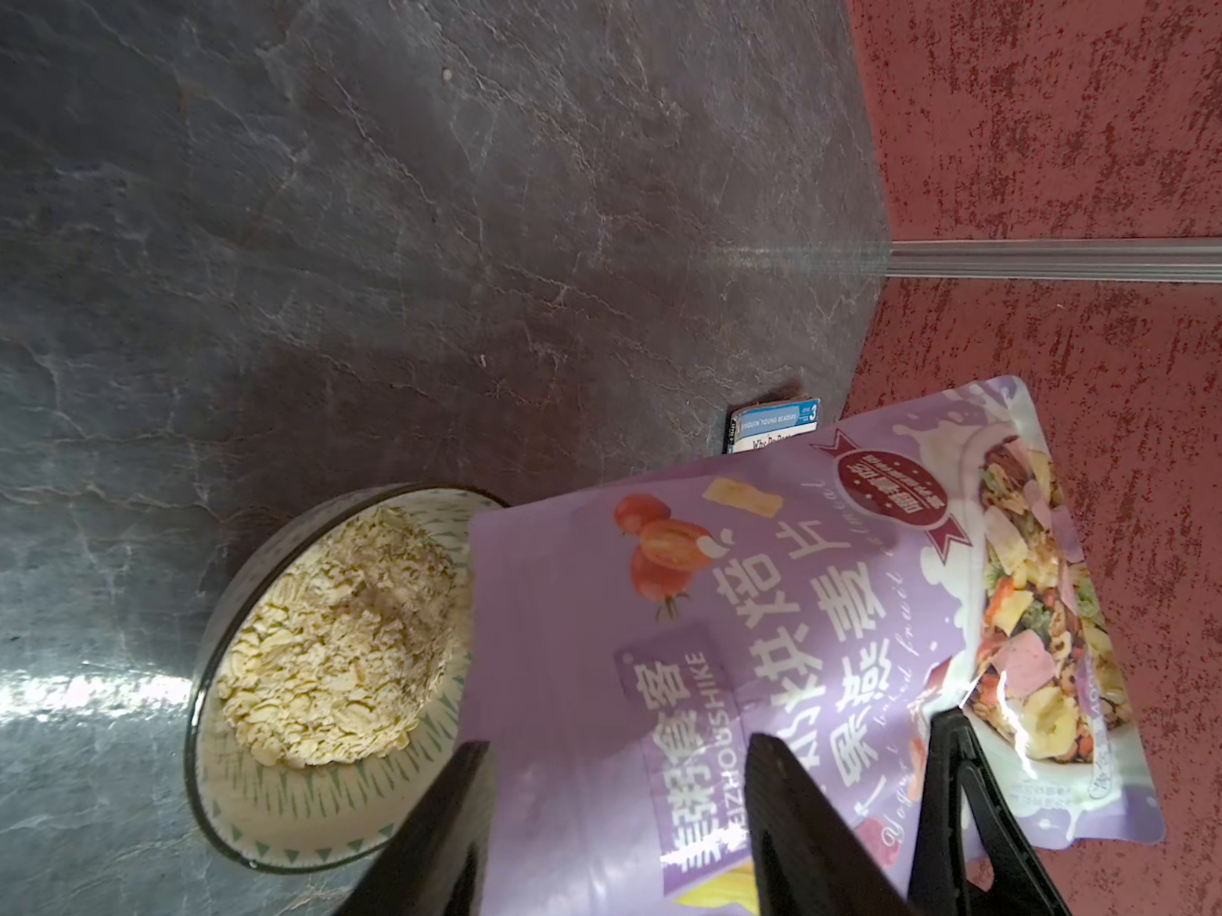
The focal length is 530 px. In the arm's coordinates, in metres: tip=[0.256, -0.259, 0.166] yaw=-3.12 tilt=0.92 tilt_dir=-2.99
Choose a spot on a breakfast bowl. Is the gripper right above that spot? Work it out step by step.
Breakfast bowl: pixel (295, 810)
Where the gripper would land: (323, 559)
Gap right in the picture ~ -0.025 m
Gap up in the picture ~ -0.070 m
Picture right, in the arm's axes = (cos(yaw), sin(yaw)) = (cos(-3.12), sin(-3.12)) = (-1.000, -0.022)
Picture up, in the arm's axes = (-sin(yaw), cos(yaw)) = (0.022, -1.000)
Move = gap right * picture right + gap up * picture up = -0.025 * (-1.000, -0.022) + (-0.070) * (0.022, -1.000) = (0.023, 0.071) m
Target = tip + move = (0.256, -0.259) + (0.023, 0.071) = (0.279, -0.188) m
Length of the move = sqrt(0.023**2 + 0.071**2) = 0.075 m
Lined up (within 0.02 m)? 0.075 >= 0.02, so no
